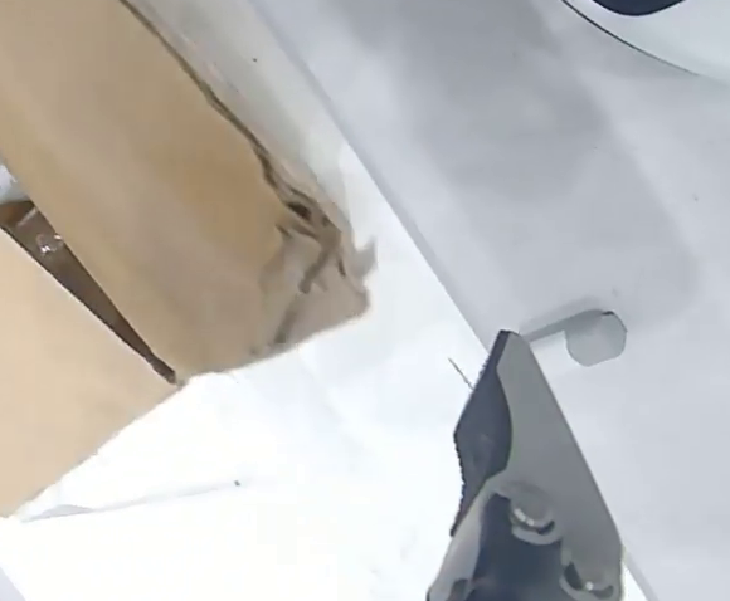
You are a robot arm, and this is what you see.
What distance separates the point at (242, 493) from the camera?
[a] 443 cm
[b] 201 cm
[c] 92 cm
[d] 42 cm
d
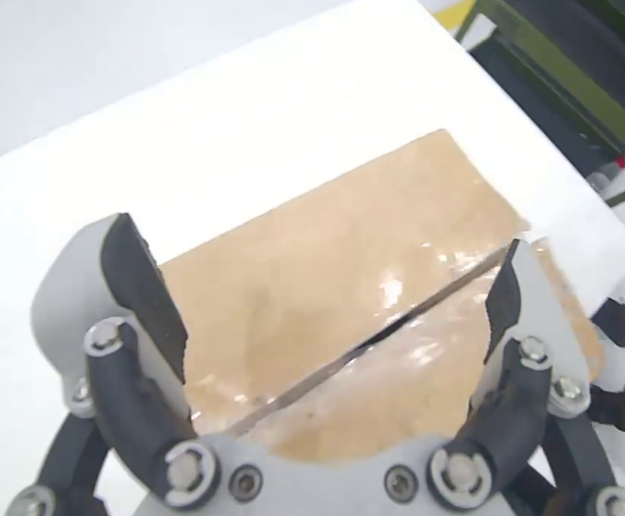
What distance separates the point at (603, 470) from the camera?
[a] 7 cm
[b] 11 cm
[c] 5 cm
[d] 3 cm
a
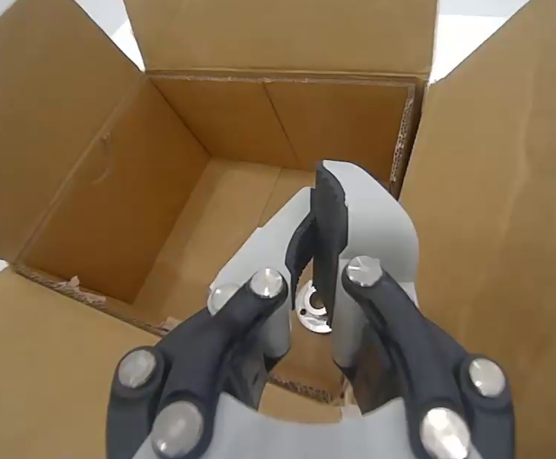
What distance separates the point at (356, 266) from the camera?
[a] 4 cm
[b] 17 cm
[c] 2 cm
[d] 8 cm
d
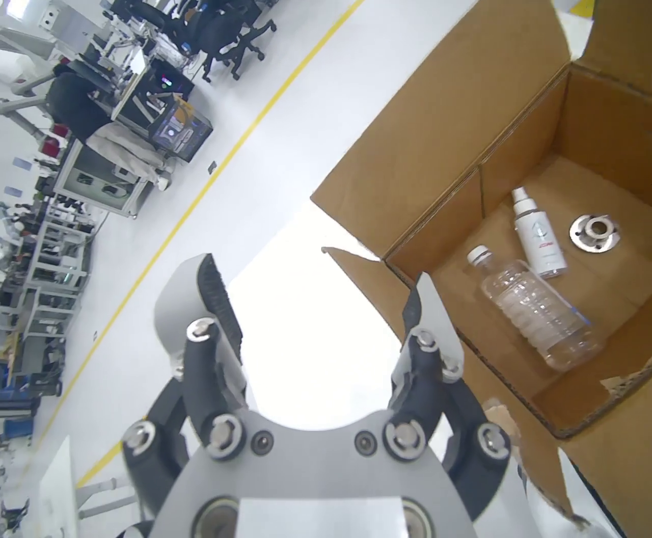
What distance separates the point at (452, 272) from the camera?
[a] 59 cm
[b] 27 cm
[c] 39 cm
c
